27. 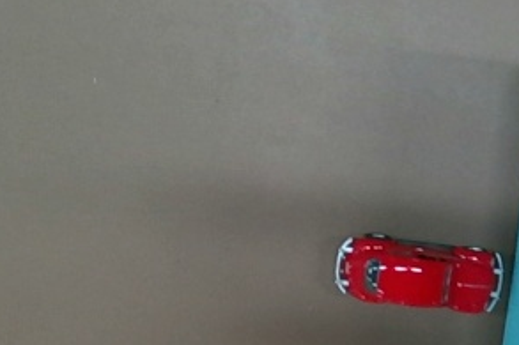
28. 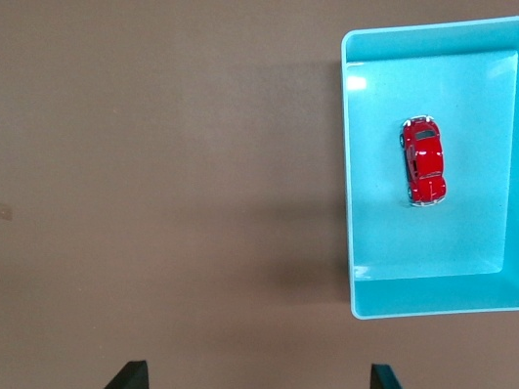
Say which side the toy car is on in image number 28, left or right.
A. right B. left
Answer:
A. right
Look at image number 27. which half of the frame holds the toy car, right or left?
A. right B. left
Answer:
A. right
